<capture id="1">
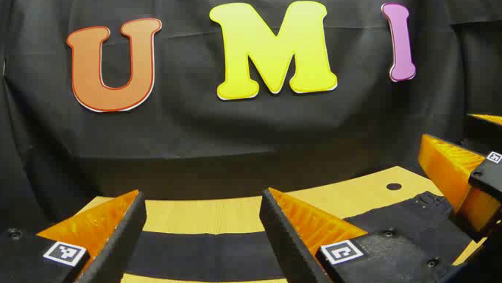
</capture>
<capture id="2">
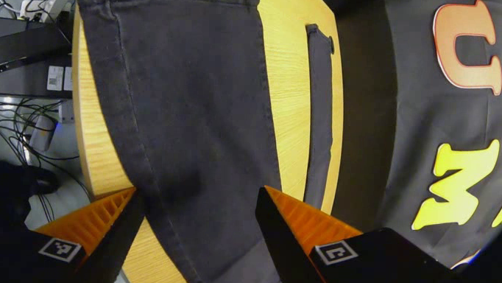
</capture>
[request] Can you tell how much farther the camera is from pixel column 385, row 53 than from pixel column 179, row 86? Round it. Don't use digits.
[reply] Forty-two centimetres
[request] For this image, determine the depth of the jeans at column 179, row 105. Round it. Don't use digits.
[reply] Fifteen centimetres
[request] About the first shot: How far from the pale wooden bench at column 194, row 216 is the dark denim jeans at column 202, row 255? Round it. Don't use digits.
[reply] Nineteen centimetres
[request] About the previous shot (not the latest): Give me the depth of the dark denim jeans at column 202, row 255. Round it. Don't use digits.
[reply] Forty-one centimetres
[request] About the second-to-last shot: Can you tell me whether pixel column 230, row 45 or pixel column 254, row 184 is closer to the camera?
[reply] Pixel column 230, row 45
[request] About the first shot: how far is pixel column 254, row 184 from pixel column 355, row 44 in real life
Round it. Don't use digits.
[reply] Fifty-seven centimetres
